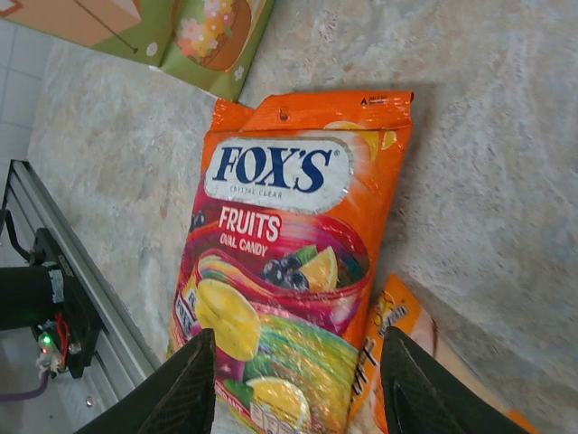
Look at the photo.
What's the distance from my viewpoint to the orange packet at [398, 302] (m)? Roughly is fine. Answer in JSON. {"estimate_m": 0.14}
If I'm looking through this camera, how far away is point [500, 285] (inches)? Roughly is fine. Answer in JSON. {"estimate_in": 5}
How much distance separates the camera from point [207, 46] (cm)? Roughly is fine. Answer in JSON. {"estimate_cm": 19}
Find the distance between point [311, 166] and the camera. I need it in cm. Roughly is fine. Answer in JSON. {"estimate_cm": 15}
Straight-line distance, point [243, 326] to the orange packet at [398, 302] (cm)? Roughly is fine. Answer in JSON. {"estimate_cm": 7}
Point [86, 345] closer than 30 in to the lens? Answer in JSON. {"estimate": true}
